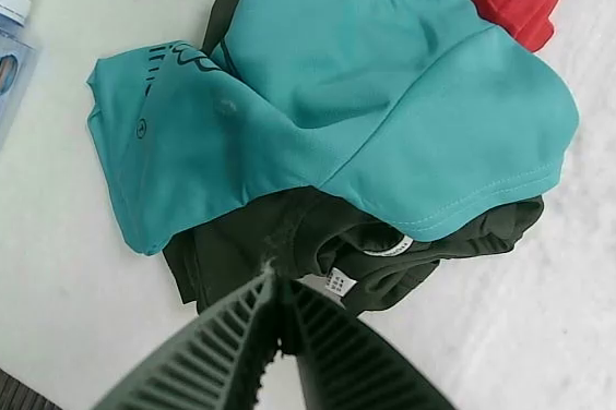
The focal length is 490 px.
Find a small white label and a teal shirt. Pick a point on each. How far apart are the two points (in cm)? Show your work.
Small white label: pixel (341, 282), depth ≈ 27.1 cm
Teal shirt: pixel (385, 98), depth ≈ 21.7 cm
Difference across the image ≈ 9.2 cm
Depth difference = 27.1 − 21.7 = 5.4 cm
Total distance = √(difference across the image² + depth difference²) = √(9.2² + 5.4²) = 10.7 cm
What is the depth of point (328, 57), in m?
0.242
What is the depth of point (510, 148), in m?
0.228
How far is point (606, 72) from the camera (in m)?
0.266
